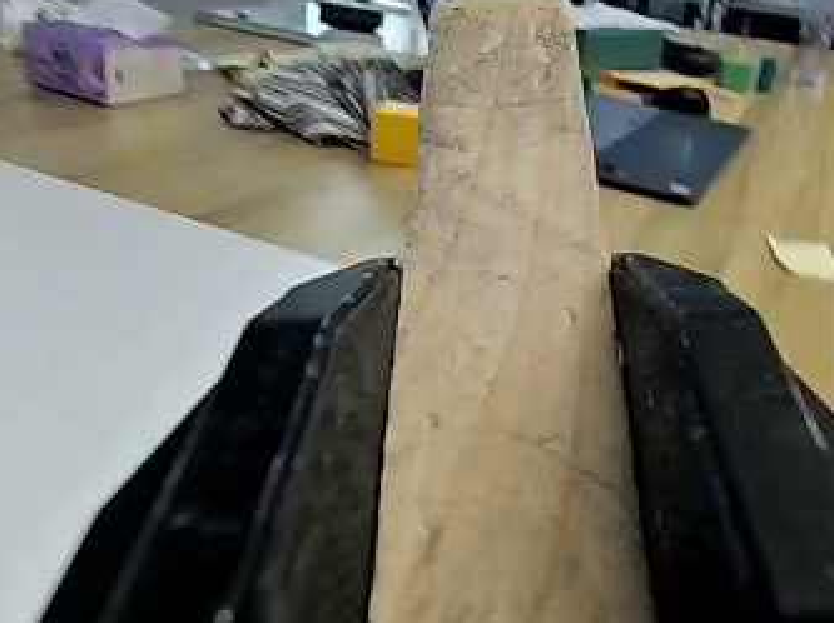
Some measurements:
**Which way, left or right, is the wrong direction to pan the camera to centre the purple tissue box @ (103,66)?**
right

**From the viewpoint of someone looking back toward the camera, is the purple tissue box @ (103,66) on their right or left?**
right

